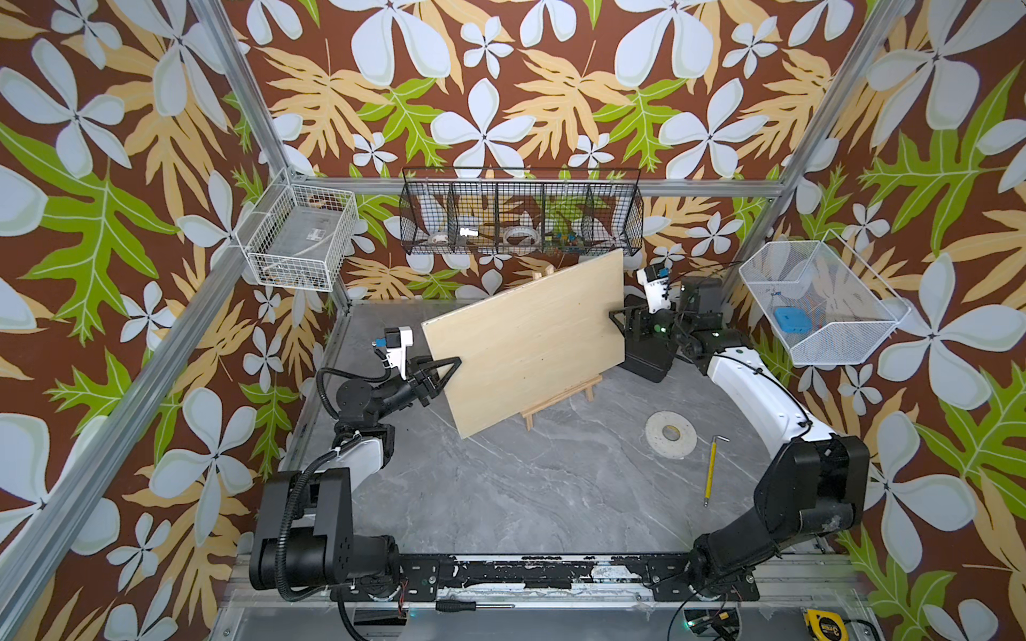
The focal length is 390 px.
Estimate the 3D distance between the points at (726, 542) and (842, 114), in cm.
88.1
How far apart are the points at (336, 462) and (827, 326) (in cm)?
82.0
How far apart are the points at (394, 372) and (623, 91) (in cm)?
72.4
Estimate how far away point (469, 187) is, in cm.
93.5
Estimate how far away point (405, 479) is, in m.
0.882
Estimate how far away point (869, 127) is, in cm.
74.2
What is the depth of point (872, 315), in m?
0.711
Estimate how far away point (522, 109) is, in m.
0.830
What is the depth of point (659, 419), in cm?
97.9
